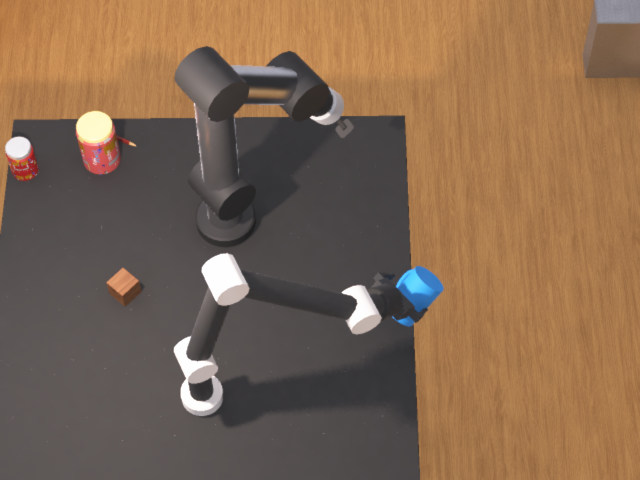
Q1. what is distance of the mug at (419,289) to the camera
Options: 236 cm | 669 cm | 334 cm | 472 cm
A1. 334 cm

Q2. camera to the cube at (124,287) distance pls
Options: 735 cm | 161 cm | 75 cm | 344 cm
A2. 344 cm

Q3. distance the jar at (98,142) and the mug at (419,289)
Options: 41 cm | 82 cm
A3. 82 cm

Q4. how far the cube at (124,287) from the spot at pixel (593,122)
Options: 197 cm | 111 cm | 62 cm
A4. 197 cm

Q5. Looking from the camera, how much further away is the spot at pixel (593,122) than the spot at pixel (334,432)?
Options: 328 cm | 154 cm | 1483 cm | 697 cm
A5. 154 cm

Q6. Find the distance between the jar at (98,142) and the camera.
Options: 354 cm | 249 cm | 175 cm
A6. 354 cm

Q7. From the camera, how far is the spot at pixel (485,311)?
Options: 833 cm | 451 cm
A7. 451 cm

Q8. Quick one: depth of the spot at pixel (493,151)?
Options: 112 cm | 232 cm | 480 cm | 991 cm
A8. 480 cm

